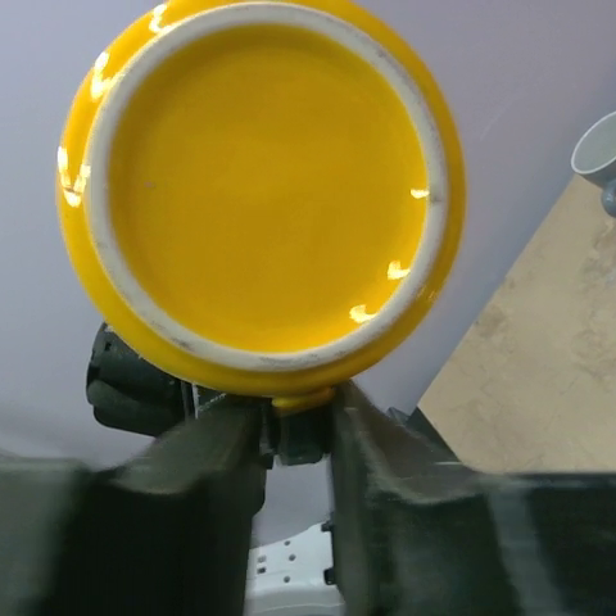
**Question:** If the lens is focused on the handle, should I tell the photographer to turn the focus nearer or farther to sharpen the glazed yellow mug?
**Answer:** nearer

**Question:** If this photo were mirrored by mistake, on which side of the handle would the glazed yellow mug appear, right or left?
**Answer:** right

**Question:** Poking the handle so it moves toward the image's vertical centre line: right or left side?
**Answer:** right

